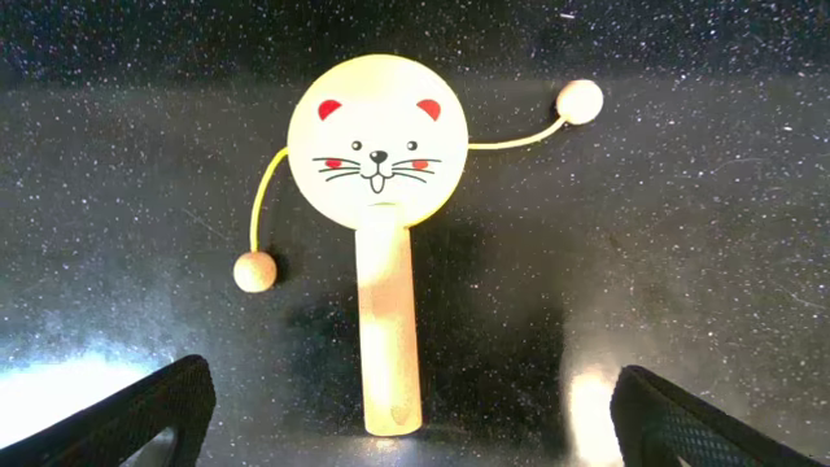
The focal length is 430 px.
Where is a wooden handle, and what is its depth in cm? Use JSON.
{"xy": [381, 235], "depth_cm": 11.3}
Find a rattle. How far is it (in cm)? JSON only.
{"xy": [376, 151], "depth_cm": 11.5}
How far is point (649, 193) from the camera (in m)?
0.12
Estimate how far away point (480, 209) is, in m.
0.12
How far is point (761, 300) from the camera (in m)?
0.12
